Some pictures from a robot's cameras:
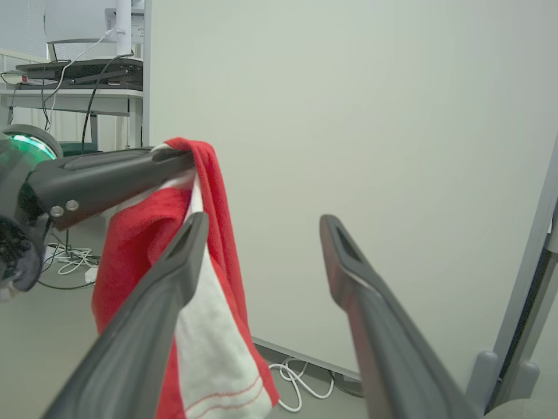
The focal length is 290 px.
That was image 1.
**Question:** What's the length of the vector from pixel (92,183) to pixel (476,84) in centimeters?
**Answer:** 67.0 cm.

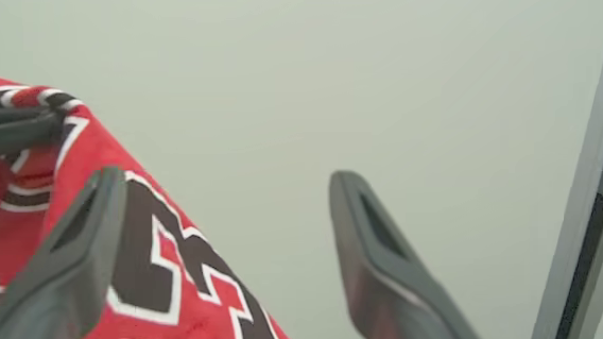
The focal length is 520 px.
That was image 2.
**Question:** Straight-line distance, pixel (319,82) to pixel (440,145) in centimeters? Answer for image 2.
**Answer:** 17.6 cm.

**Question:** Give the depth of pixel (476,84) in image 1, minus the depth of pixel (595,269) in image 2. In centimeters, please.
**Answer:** -16.9 cm.

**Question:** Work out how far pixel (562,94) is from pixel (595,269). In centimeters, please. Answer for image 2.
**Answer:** 23.3 cm.

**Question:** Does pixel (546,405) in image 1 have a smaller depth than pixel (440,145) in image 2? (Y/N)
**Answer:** Y.

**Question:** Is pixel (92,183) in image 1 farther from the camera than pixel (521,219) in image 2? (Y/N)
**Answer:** N.

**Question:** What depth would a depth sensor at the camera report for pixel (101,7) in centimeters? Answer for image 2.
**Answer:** 71.5 cm.

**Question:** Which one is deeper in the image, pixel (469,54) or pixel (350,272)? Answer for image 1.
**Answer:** Pixel (469,54).

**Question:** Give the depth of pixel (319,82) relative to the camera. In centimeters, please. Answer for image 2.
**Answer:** 70.1 cm.

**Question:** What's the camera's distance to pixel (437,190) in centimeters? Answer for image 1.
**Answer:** 61.0 cm.

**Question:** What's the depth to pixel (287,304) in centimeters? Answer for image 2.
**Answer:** 78.5 cm.

